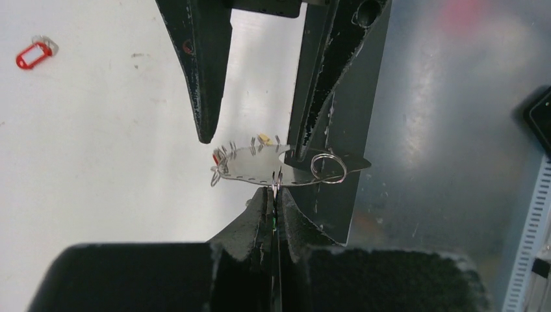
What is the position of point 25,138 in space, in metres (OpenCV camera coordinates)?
(-0.363, -0.030, 0.398)

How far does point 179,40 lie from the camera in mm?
117

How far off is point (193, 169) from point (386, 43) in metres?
0.358

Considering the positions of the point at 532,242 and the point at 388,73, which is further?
the point at 532,242

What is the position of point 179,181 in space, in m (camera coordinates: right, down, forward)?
(-0.152, 0.033, 0.431)

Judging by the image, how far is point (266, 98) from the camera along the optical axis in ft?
1.406

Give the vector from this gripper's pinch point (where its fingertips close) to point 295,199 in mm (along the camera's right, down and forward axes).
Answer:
(27, 46, 307)

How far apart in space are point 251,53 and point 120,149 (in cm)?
24.0

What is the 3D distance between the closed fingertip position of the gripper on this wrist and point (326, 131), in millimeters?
313

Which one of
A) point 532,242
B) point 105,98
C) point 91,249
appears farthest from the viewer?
point 532,242

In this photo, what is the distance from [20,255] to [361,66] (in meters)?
0.595

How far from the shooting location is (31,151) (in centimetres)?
40.2

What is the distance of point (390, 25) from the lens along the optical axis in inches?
17.20

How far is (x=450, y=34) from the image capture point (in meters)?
0.451

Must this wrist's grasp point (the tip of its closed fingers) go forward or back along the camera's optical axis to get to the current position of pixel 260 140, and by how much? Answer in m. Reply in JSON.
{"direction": "forward", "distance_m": 0.283}

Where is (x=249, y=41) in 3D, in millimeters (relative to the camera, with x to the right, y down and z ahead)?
(-43, -174, 414)

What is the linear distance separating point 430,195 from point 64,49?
1.995ft

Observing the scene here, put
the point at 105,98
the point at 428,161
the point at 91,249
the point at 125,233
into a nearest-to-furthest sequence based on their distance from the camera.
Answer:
the point at 91,249 < the point at 105,98 < the point at 125,233 < the point at 428,161

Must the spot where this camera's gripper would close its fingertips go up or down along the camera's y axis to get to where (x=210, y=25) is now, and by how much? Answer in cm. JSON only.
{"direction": "up", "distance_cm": 7.8}

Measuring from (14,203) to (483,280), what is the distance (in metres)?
0.797

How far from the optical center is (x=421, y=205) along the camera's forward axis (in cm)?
48.4

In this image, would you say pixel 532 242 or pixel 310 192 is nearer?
pixel 310 192

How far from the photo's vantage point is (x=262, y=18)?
0.412 meters

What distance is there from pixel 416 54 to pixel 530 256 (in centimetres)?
44.0

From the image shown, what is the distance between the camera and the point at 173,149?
1.388 feet

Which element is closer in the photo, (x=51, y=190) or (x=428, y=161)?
(x=51, y=190)

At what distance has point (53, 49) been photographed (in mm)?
386
